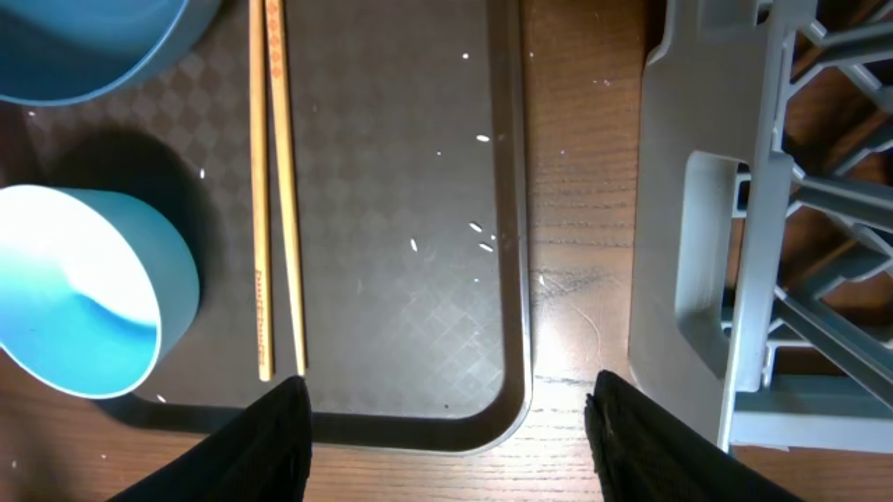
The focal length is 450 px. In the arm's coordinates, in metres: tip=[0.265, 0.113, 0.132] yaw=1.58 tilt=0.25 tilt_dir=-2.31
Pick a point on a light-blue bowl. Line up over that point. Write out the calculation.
Light-blue bowl: pixel (85, 48)
Where the gripper would land: (495, 247)
Error right in the picture ~ -0.214 m
Error up in the picture ~ 0.099 m
Picture right, in the arm's axes = (cos(yaw), sin(yaw)) = (cos(1.58), sin(1.58)) = (-0.009, 1.000)
Picture up, in the arm's axes = (-sin(yaw), cos(yaw)) = (-1.000, -0.009)
Move = error right * picture right + error up * picture up = -0.214 * (-0.009, 1.000) + 0.099 * (-1.000, -0.009) = (-0.097, -0.215) m
Target = tip + move = (0.265, 0.113) + (-0.097, -0.215) = (0.168, -0.102) m
Distance to move = sqrt((-0.097)**2 + (-0.215)**2) = 0.236 m
Lined up to begin with (within 0.02 m)? 0.236 >= 0.02, so no
